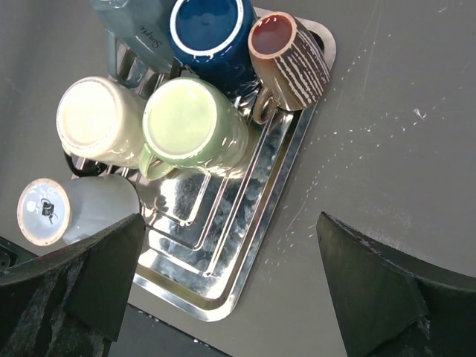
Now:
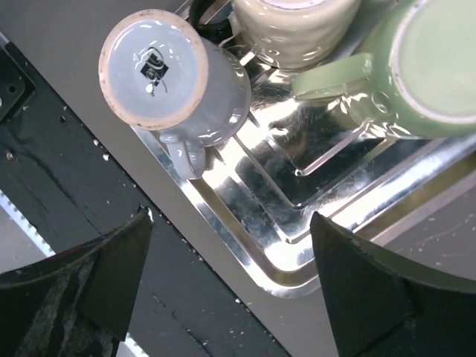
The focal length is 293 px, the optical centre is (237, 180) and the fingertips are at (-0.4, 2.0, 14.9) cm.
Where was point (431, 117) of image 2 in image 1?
[187, 156]
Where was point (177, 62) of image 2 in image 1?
[55, 200]
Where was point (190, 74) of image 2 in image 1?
[62, 203]
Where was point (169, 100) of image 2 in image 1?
[59, 222]
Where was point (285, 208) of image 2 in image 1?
[190, 252]
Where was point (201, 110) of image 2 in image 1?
[86, 217]
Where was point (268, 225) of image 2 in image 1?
[186, 270]
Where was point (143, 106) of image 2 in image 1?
[46, 232]
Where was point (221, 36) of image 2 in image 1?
[100, 170]
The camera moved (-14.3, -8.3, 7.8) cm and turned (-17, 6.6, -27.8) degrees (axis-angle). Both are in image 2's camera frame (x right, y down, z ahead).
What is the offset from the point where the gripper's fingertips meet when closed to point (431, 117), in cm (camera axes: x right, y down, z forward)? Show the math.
Match in image 1: (187, 156)
Lens distortion: small
Corrected for the turn = (187, 156) rotated by (17, -6.6, 27.8) degrees = (188, 33)
Disparity in x = 188 - 431 = -243 px
Pixels from centre = 188 - 237 = -49 px
Depth = (focal length * move right - pixels from centre * move ahead) / disparity = (293 * (-14.3) - (-49) * 7.8) / (-243) = (-4189.9 - (-382.2)) / (-243) = -3807.7 / (-243) = 15.7 cm
Right of the camera ~ 10.6 cm
Down from the camera ~ -3.5 cm
Offset = (right, down, depth) - fingertips = (10.6, -3.5, 15.7) - (-0.4, 2.0, 14.9) = (11.0, -5.5, 0.8) cm
Would the fingertips close on that exact spot? no
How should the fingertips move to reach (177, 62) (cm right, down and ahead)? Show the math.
Match in image 1: (55, 200)
Lens distortion: small
Corrected for the turn = (55, 200) rotated by (17, -6.6, 27.8) degrees = (26, 1)
Disparity in x = 26 - 177 = -151 px
Pixels from centre = 26 - 237 = -211 px
Depth = (focal length * move right - pixels from centre * move ahead) / disparity = (293 * (-14.3) - (-211) * 7.8) / (-151) = (-4189.9 - (-1645.8)) / (-151) = -2544.1 / (-151) = 16.8 cm
Right of the camera = (x - centre x) * depth / focal length = (177 - 237) * 16.8 / 293 = -3.4 cm
Down from the camera = (y - centre y) * depth / focal length = (62 - 180) * 16.8 / 293 = -6.8 cm
Offset = (right, down, depth) - fingertips = (-3.4, -6.8, 16.8) - (-0.4, 2.0, 14.9) = (-3.0, -8.8, 1.9) cm
Would the fingertips close on that exact spot? no
